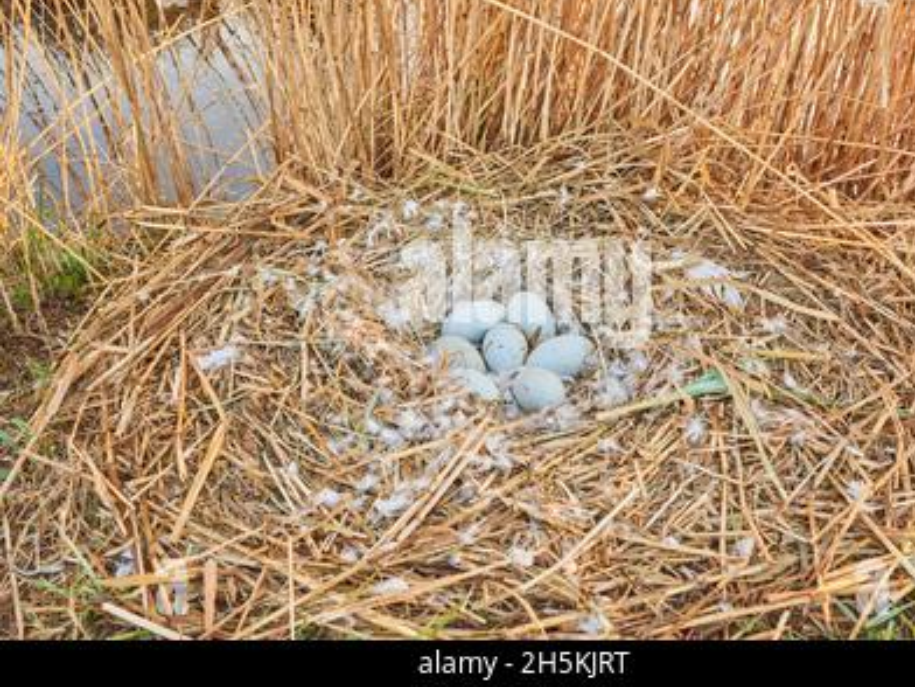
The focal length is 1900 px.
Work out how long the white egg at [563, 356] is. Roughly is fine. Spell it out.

Eleven centimetres.

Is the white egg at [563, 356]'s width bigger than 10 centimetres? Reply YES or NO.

NO.

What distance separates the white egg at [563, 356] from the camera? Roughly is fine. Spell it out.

Two hundred ninety-eight centimetres.

